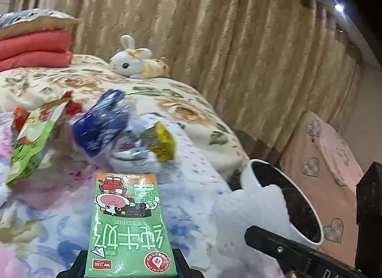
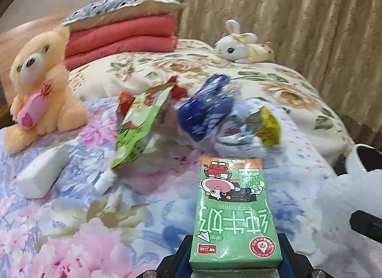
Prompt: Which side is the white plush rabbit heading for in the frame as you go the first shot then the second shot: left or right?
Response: right

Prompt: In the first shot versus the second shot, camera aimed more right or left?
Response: right

